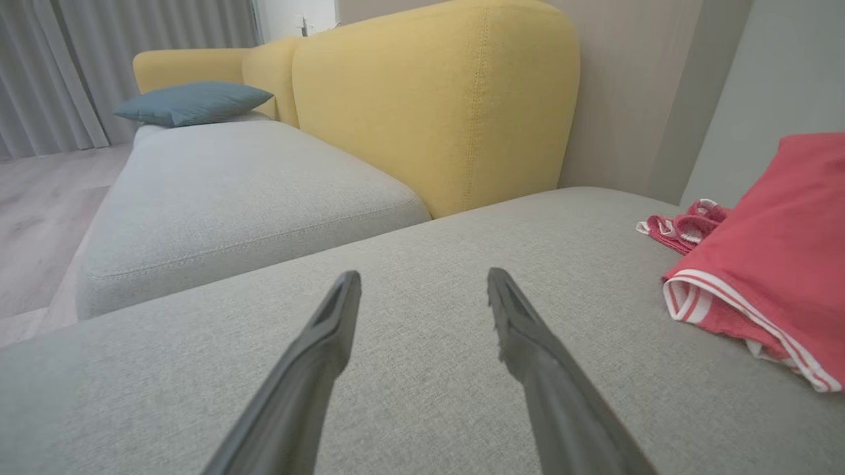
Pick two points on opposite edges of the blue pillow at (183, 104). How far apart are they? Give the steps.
Actual span ≈ 66.8 cm
Opposite edges: (115, 112), (272, 94)
Span in pixels = √((272 − 115)² + (112 − 94)²) = 158 px
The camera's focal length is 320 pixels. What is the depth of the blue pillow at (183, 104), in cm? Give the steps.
Depth = focal length × actual span / span in pixels = 320 × 66.8 / 158 = 135.3 cm
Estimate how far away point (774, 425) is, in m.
0.18
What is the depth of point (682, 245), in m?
0.35
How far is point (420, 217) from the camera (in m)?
0.64
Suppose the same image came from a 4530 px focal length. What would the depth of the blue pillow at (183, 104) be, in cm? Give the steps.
Depth = focal length × actual span / span in pixels = 4530 × 66.8 / 158 = 1915.2 cm
